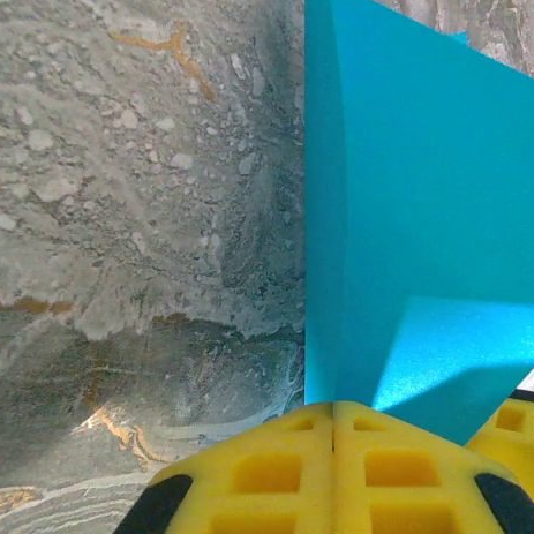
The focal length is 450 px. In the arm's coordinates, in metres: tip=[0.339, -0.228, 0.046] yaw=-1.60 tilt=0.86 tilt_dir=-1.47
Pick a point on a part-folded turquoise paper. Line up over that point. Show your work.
Part-folded turquoise paper: pixel (478, 202)
Going straight down, the gripper lands at: (236, 371)
Error right in the picture ≈ 0.035 m
Error up in the picture ≈ 0.042 m
Picture right, in the arm's axes = (cos(yaw), sin(yaw)) = (cos(-1.60), sin(-1.60)) = (-0.029, -1.000)
Picture up, in the arm's axes = (-sin(yaw), cos(yaw)) = (1.000, -0.029)
Move = error right × picture right + error up × picture up = 0.035 × (-0.029, -1.000) + 0.042 × (1.000, -0.029) = (0.041, -0.036) m
Goal = tip + move = (0.339, -0.228) + (0.041, -0.036) = (0.380, -0.264) m
Length of the move = √(0.041² + (-0.036)²) = 0.055 m
Already lined up (within 0.02 m)? 0.055 ≥ 0.02, so no
